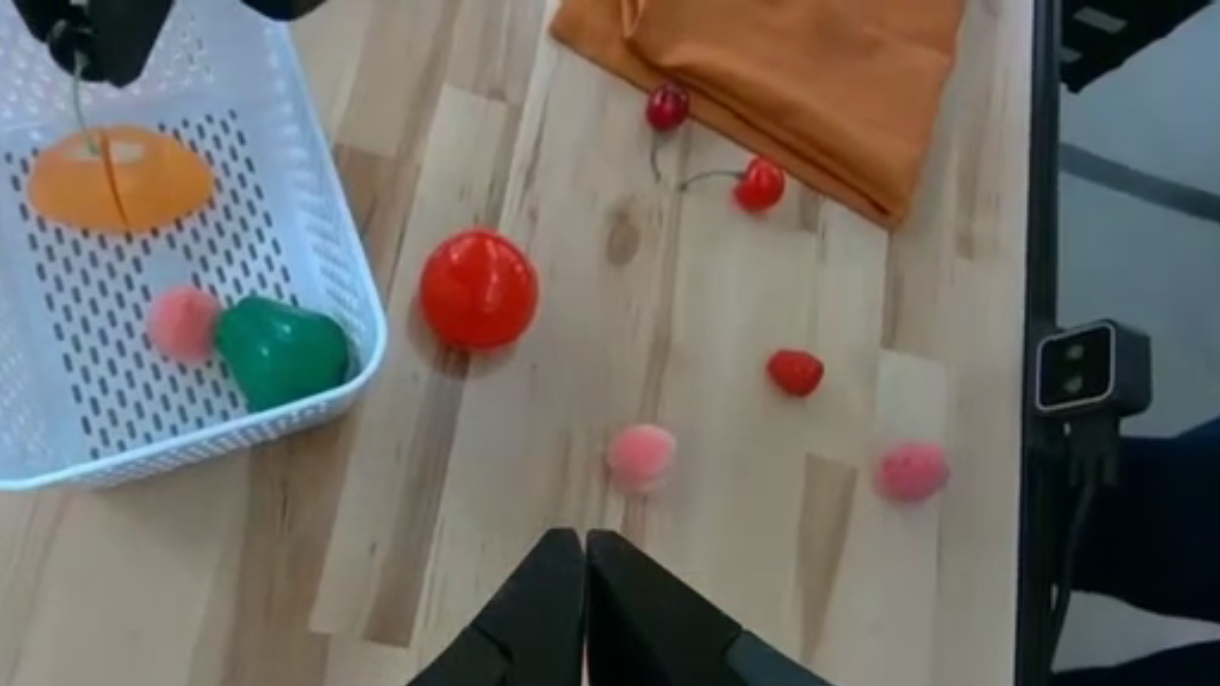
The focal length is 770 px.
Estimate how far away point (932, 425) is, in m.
0.426
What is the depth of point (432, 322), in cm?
35.3
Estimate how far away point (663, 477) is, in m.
0.366
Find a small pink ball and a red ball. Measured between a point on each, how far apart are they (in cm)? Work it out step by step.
Small pink ball: at (644, 448), depth ≈ 36.0 cm
Red ball: at (480, 294), depth ≈ 34.2 cm
Gap across the image ≈ 10.2 cm
Depth gap = 36.0 − 34.2 = 1.8 cm
Straight-line distance = √(gap across the image² + depth gap²) = √(10.2² + 1.8²) = 10.4 cm
